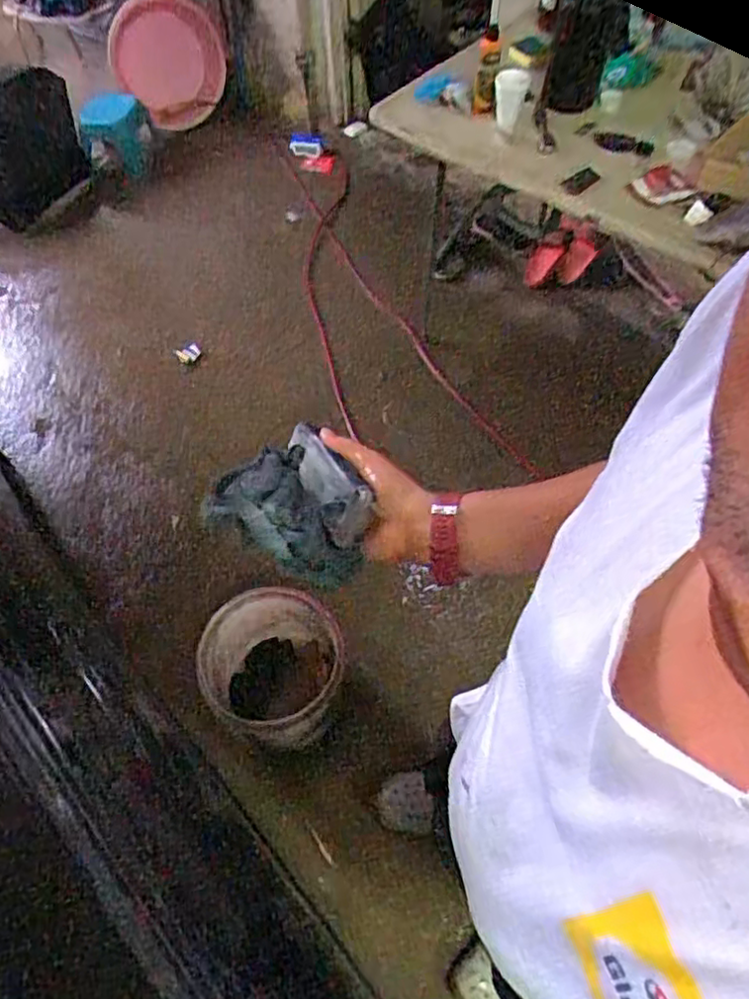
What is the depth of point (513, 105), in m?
1.50
